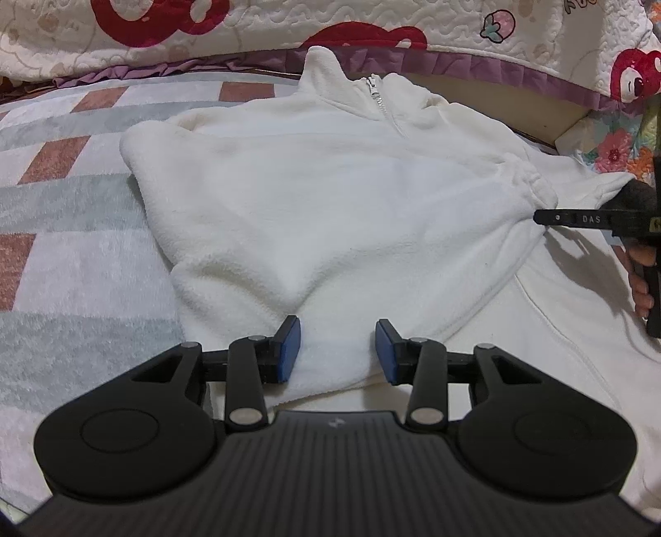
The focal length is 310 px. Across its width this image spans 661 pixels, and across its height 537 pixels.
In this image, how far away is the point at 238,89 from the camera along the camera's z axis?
33.8 centimetres

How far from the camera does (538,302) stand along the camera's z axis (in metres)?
0.229

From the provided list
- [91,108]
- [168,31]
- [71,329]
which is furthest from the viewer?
[168,31]

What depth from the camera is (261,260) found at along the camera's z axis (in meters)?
0.162

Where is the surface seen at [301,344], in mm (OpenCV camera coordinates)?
(-16, 44, 152)

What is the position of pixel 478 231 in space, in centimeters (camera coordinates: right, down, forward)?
(12.1, -2.1, 23.9)

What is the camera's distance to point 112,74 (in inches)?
12.33

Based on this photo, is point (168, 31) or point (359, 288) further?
point (168, 31)

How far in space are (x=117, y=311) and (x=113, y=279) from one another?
0.077 feet

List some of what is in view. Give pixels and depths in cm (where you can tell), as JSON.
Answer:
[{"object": "white fleece pullover", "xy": [331, 198], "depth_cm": 22.0}, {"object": "checked blanket", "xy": [62, 231]}, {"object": "short zipper", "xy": [382, 103], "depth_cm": 33.5}]

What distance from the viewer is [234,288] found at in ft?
0.488

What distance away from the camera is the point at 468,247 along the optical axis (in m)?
0.230

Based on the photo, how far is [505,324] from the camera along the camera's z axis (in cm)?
20.6

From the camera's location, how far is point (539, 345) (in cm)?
20.1

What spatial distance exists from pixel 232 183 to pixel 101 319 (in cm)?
12.5

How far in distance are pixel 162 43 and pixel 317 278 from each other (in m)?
0.417

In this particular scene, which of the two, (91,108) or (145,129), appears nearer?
(145,129)

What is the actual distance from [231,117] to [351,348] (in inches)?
9.25
